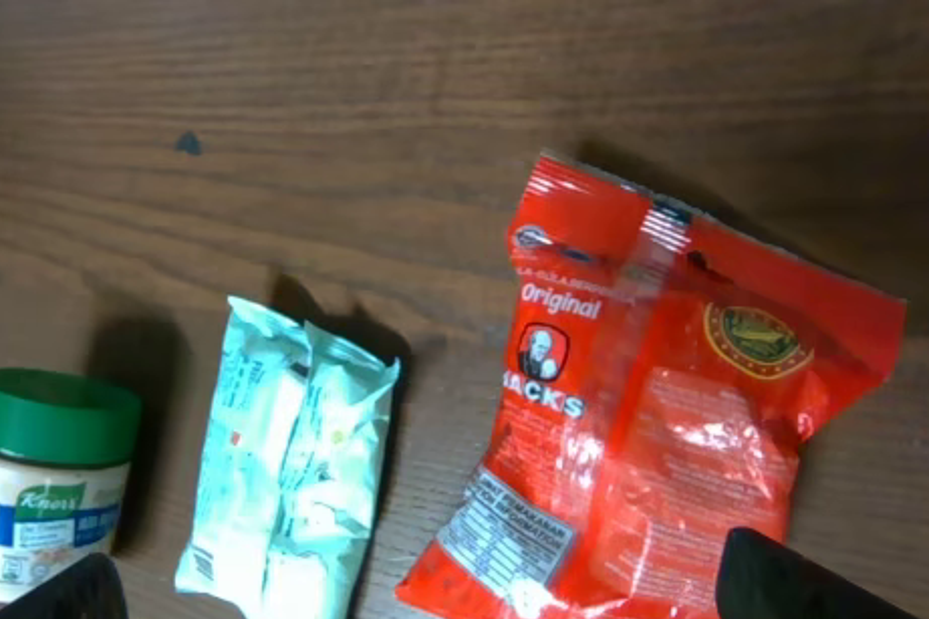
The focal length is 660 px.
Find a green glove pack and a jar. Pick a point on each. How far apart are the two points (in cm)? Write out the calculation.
Green glove pack: at (293, 456), depth ≈ 24.0 cm
Jar: at (51, 424), depth ≈ 24.9 cm
Gap across the image ≈ 9.5 cm
Depth gap = 24.9 − 24.0 = 0.9 cm
Total distance = √(gap across the image² + depth gap²) = √(9.5² + 0.9²) = 9.5 cm
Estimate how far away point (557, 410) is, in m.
0.19
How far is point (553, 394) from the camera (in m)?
0.19
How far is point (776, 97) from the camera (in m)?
0.20
